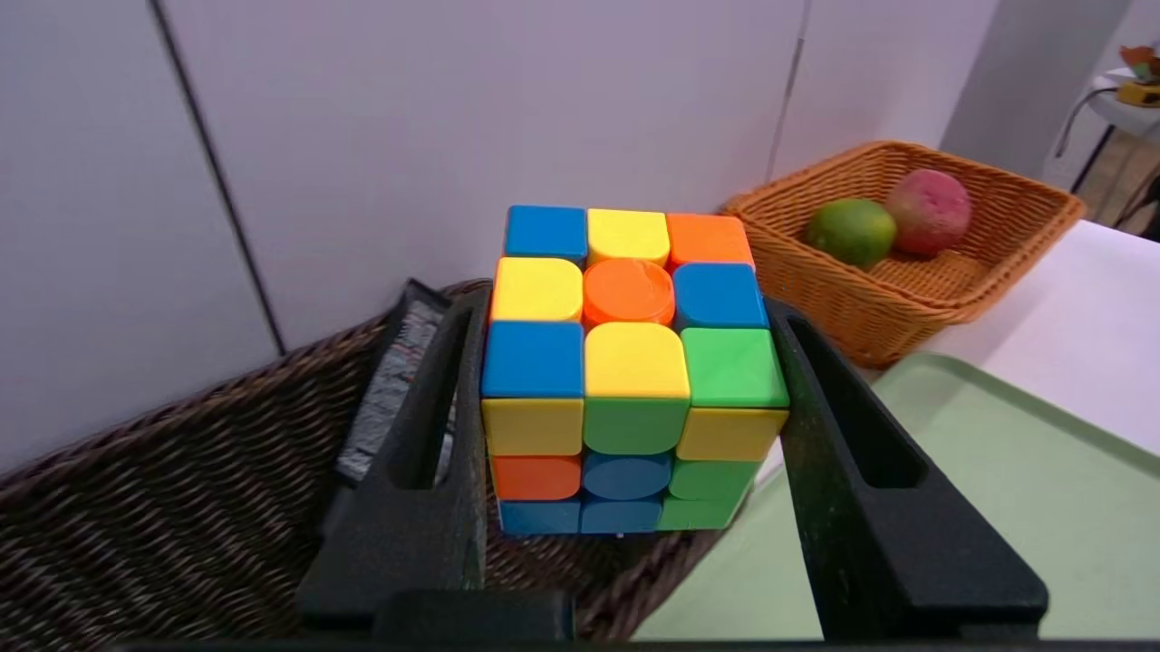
The real width of the colourful puzzle cube @ (638, 410) is roughly six centimetres.
